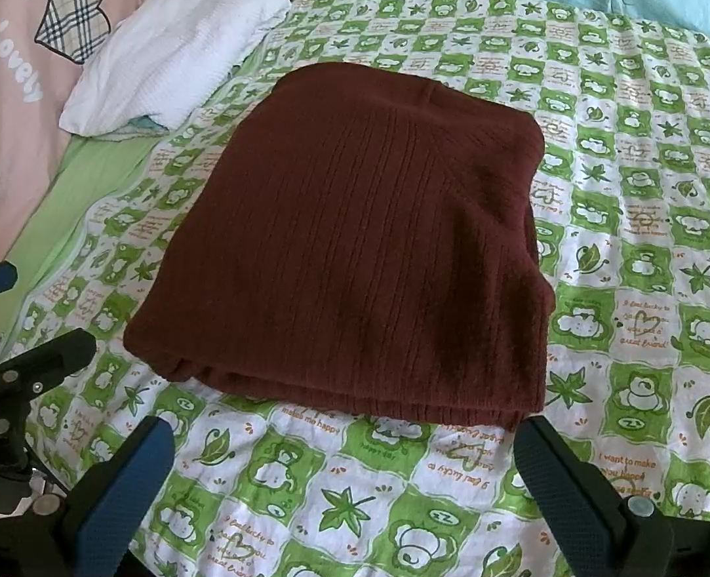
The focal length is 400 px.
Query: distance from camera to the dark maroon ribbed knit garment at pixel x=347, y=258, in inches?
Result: It's 7.7 inches away.
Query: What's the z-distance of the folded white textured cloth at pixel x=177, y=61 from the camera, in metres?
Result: It's 0.478 metres away.
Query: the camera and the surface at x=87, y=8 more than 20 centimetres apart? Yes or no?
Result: yes
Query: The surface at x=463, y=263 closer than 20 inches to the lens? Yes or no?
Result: yes
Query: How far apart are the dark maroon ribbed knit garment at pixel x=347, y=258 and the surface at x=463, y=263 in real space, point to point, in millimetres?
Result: Approximately 55 millimetres.
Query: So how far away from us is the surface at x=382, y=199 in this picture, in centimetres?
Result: It's 21.1 centimetres away.
